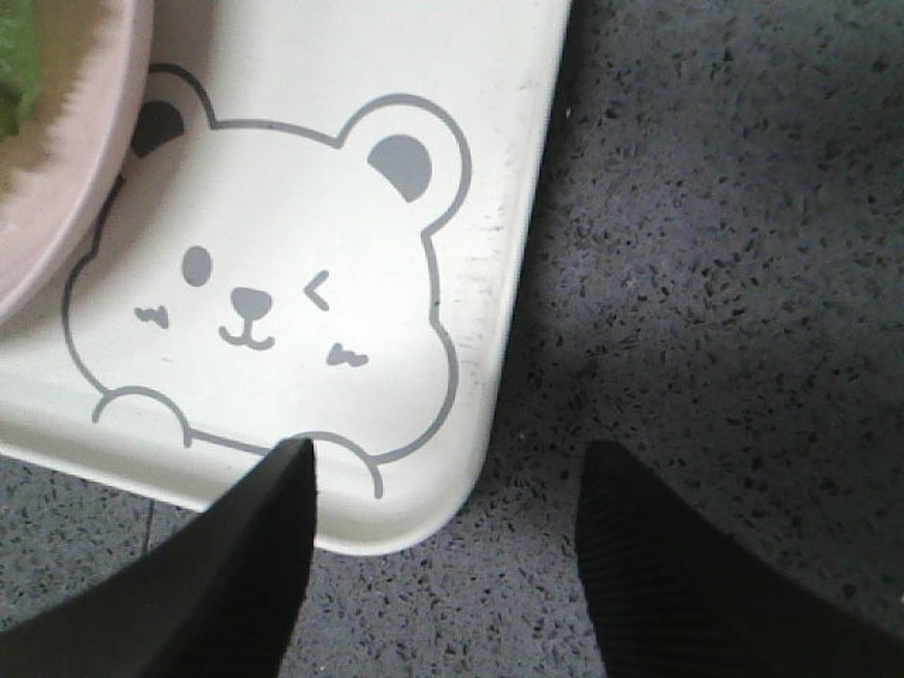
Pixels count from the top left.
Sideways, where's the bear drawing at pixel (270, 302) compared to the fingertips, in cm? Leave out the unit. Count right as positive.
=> -4.6
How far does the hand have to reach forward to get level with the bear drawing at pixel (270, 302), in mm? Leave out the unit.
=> 69
